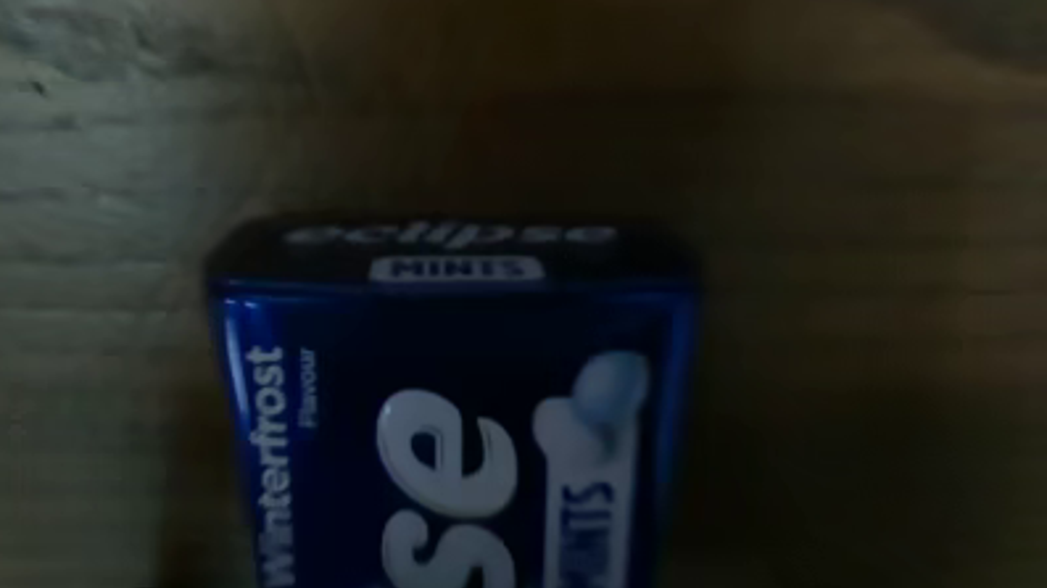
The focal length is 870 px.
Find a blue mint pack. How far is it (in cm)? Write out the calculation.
Location: (460, 352)
Endpoints: (249, 508), (665, 508)
Apparent size = 665 − 249 = 416 px
Real size ≈ 3.4 cm
Depth = focal length × real size / apparent size = 870 × 3.4 / 416 = 7.1 cm
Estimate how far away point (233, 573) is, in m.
0.099
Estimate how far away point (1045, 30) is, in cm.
8.4
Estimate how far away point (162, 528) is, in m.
0.096
